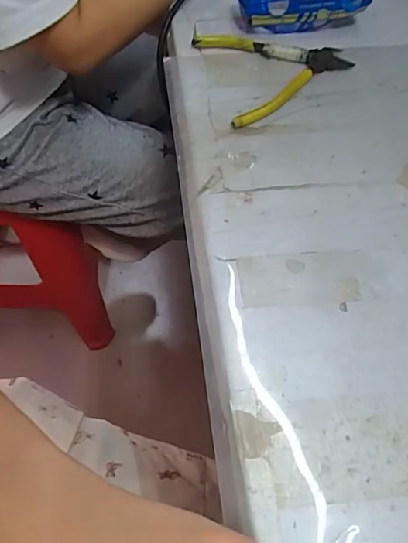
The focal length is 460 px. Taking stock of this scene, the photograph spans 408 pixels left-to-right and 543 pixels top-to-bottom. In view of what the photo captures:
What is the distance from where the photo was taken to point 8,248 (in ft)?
3.96

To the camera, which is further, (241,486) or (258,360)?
(258,360)

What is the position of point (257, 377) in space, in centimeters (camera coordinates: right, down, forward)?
(3.1, 6.2, 27.5)

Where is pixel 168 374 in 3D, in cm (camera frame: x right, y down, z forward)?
(-8.3, 23.6, 106.7)

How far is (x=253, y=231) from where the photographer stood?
1.097 ft

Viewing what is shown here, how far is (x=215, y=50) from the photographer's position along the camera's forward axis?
45.8 centimetres

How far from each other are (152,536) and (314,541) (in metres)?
0.09

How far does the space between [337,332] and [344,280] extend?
0.04 meters

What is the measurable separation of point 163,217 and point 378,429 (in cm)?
45.7

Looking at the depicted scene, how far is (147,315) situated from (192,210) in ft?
2.64

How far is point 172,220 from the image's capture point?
0.66 meters

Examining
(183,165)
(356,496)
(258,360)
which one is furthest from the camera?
(183,165)

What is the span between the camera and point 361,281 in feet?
1.03

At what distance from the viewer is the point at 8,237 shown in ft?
4.06

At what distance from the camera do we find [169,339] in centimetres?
109.9

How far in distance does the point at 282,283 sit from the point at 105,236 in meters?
0.67

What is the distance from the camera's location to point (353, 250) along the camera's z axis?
0.33 metres

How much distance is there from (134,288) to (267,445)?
92.0cm

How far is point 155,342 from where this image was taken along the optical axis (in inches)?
43.28

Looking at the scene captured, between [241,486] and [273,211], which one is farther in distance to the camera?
[273,211]

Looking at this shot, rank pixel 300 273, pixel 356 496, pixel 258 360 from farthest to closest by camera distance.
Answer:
1. pixel 300 273
2. pixel 258 360
3. pixel 356 496

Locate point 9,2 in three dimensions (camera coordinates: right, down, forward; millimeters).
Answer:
(-179, -247, 400)

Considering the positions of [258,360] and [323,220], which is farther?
[323,220]
